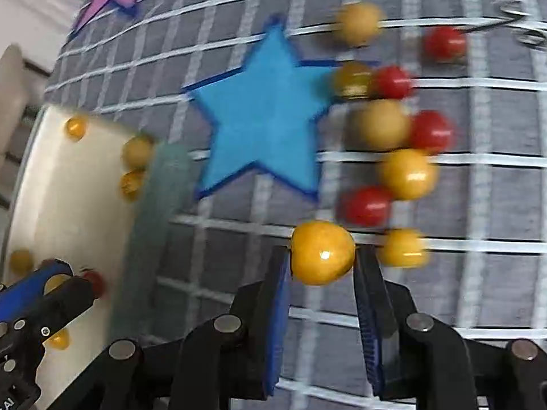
<question>In this wrist-camera image, is the yellow cherry tomato near (321,247) farther from the camera than the blue star or closer to it?</question>
<answer>closer</answer>
<question>For grasp planning: is the width of the yellow cherry tomato near (321,247) less than 1 centimetre? Yes or no?</question>
<answer>no</answer>
<question>Direction in the image for moving the yellow cherry tomato near (321,247) to the blue star? Answer up or down.</question>
<answer>up</answer>
